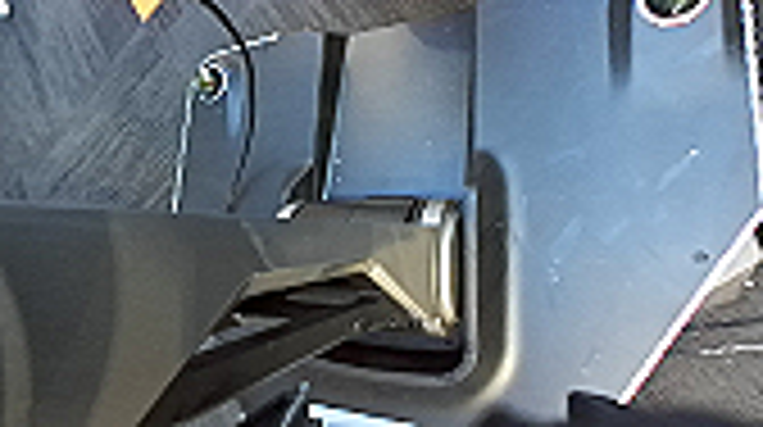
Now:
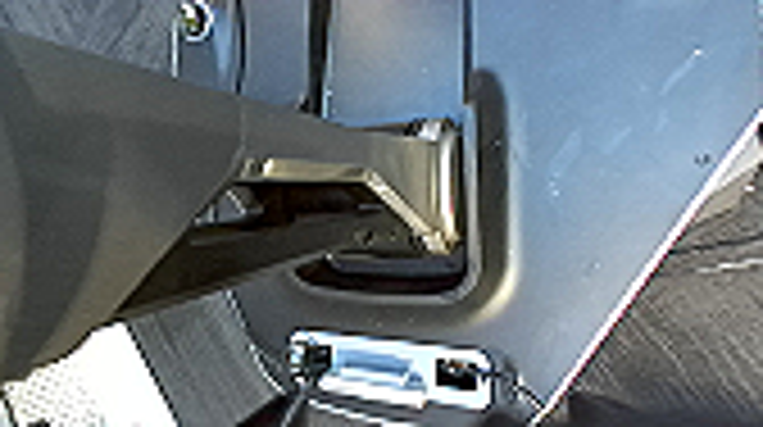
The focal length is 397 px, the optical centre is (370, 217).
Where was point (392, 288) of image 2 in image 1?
[388, 363]
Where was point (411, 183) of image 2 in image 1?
[411, 271]
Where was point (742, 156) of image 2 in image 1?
[741, 255]
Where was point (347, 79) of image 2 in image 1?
[353, 148]
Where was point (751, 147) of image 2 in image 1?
[750, 247]
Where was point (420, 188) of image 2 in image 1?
[420, 274]
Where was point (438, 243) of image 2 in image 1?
[437, 328]
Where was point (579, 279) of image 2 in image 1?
[578, 369]
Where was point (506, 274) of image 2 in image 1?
[504, 359]
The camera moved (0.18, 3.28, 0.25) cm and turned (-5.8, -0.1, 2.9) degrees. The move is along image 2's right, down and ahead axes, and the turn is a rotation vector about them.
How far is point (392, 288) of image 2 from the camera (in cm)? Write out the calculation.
In image 1: (388, 363)
Lens distortion: small
Corrected for the turn = (388, 363) rotated by (5.8, 0.1, -2.9) degrees = (394, 318)
Parallax in y = 318 - 288 = 30 px
Pixels from centre = 318 - 217 = 101 px
Depth = (focal length · move down - pixels from centre · move ahead) / parallax = (397 · 3.28 - 101 · 0.25) / 30 = (1302.16 - 25.25) / 30 = 1276.91 / 30 = 42.6 cm
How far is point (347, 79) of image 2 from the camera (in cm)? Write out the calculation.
In image 1: (353, 148)
Lens distortion: small
Corrected for the turn = (353, 148) rotated by (5.8, 0.1, -2.9) degrees = (349, 107)
Parallax in y = 107 - 79 = 28 px
Pixels from centre = 107 - 217 = -110 px
Depth = (focal length · move down - pixels from centre · move ahead) / parallax = (397 · 3.28 - (-110) · 0.25) / 28 = (1302.16 - (-27.5)) / 28 = 1329.66 / 28 = 47.5 cm
